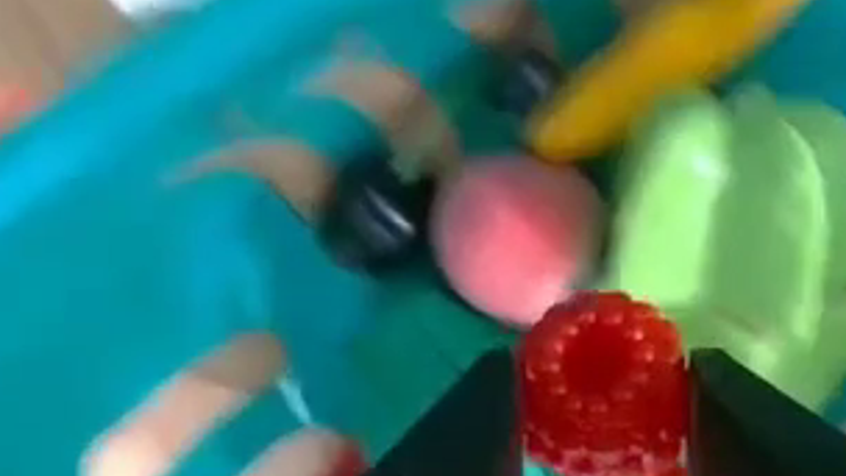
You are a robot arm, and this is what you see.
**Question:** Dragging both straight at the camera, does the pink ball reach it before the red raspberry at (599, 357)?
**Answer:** No.

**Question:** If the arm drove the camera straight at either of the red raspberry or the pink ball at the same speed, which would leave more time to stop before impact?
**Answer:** The pink ball.

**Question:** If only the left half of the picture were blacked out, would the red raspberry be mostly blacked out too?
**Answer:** No.

